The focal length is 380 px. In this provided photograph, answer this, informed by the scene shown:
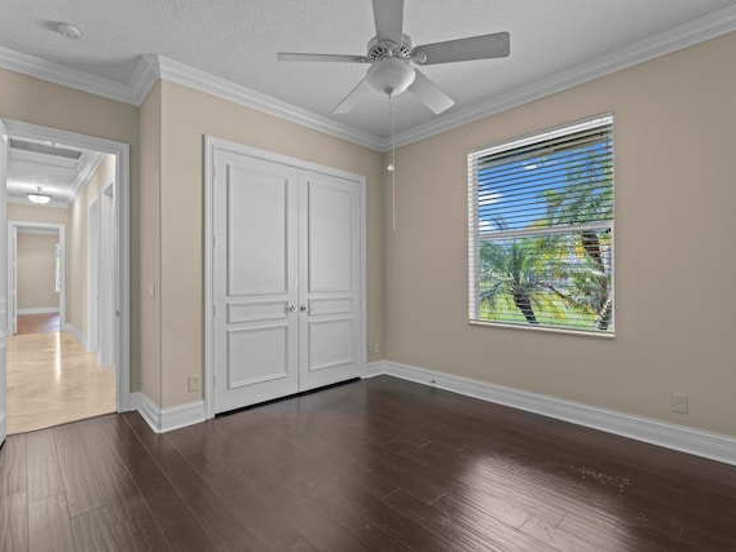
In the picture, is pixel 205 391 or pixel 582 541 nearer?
pixel 582 541

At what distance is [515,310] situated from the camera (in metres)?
3.55

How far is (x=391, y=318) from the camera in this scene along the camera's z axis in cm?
462

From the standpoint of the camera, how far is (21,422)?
9.86ft

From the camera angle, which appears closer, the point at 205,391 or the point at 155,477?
the point at 155,477

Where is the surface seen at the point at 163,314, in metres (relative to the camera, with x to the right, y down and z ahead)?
(-1.59, 0.30, 2.91)

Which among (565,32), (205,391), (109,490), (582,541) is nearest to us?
(582,541)

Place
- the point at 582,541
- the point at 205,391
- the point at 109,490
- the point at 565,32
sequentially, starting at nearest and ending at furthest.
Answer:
the point at 582,541
the point at 109,490
the point at 565,32
the point at 205,391

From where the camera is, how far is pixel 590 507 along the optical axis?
196cm

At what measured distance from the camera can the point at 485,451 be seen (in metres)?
2.59

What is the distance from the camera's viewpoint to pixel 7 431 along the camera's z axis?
280cm

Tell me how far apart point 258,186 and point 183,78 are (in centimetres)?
101

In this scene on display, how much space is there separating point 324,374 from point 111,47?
10.9 feet

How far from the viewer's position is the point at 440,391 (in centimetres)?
393

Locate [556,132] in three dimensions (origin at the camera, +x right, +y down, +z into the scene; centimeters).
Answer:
(159, -121, 325)

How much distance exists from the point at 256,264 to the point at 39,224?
7.40 metres

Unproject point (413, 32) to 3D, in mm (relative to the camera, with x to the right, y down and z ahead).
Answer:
(306, -1656, 2593)

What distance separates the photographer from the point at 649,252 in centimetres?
276

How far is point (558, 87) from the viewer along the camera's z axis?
3.20 metres

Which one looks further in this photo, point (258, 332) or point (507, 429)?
point (258, 332)

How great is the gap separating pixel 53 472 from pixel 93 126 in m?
2.60

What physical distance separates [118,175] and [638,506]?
4.32m

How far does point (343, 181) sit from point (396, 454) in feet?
9.44
